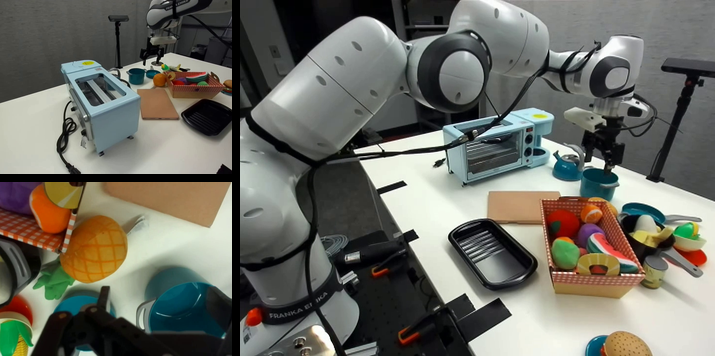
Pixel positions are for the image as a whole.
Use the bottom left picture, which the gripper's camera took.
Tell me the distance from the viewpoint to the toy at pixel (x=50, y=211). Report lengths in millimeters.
Estimated at 188 millimeters.

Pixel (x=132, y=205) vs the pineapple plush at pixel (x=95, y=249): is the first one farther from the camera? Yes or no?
yes

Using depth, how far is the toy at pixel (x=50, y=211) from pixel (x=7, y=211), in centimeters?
That's roughly 8.6 centimeters.

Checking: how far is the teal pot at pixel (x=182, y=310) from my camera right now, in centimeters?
Depth: 31.8 centimeters.

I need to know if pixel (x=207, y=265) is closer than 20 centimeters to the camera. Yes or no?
no

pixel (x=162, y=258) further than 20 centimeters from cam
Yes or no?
yes

